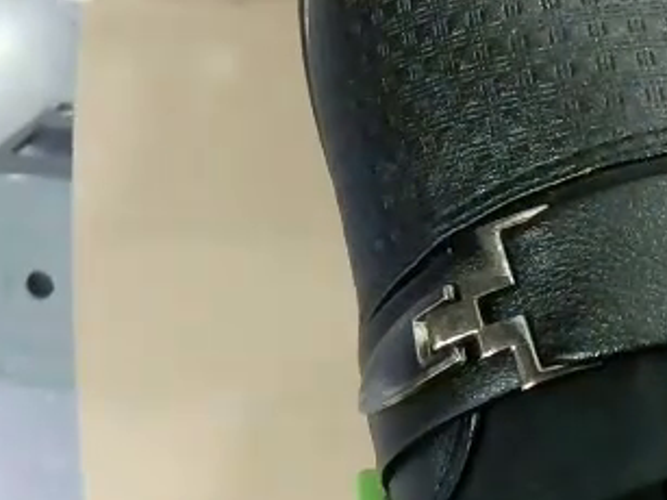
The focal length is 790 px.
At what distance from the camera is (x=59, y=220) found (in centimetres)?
87.0

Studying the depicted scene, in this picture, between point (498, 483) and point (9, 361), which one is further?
point (9, 361)

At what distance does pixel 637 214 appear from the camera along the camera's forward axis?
0.312ft

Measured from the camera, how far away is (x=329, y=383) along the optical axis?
409mm

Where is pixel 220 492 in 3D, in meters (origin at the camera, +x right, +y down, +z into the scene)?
(-0.063, 0.134, 0.422)

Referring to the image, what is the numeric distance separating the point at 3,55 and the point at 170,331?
3.399 ft

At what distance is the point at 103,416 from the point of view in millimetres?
408

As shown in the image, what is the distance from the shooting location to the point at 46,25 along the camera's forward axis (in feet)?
4.019

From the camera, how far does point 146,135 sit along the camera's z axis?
14.64 inches

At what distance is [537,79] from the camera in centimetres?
10.4

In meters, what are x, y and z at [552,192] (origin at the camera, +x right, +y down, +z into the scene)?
(0.029, -0.008, 0.101)

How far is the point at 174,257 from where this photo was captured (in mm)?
388

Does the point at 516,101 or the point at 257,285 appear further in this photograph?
the point at 257,285

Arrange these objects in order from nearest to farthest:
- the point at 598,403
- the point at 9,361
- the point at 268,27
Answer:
the point at 598,403 < the point at 268,27 < the point at 9,361

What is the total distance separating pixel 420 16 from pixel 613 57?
3.0 cm

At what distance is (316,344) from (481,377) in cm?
30.5

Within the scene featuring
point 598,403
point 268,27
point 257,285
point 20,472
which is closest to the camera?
point 598,403

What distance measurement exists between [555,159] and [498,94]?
13 millimetres

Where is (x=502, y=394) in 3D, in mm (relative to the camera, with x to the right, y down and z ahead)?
(22, 18, 99)

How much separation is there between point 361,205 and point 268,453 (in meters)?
0.317

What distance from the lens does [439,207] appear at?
11.1cm

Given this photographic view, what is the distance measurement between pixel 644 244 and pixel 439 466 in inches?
1.59
